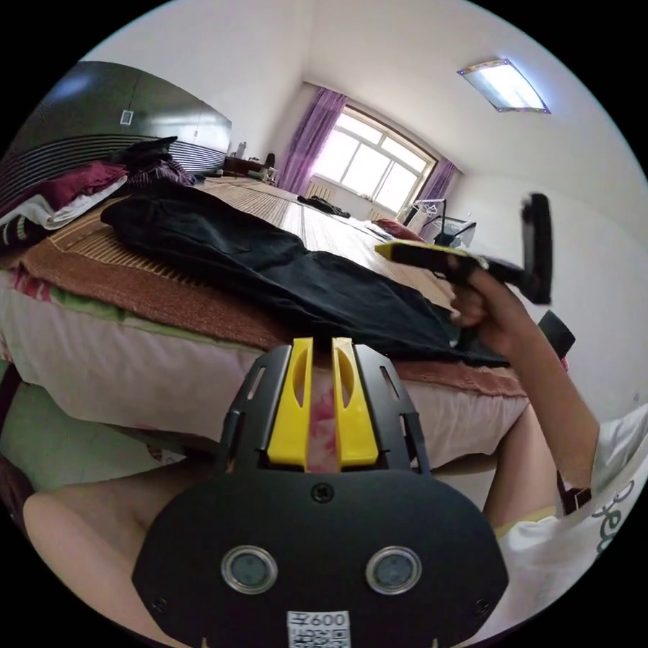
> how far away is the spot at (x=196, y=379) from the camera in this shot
25.7 centimetres
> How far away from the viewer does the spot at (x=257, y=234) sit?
60.4 centimetres
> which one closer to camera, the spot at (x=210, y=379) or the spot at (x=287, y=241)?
the spot at (x=210, y=379)
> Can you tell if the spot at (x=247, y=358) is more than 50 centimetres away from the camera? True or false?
false
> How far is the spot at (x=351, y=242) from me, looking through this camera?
122.2 centimetres
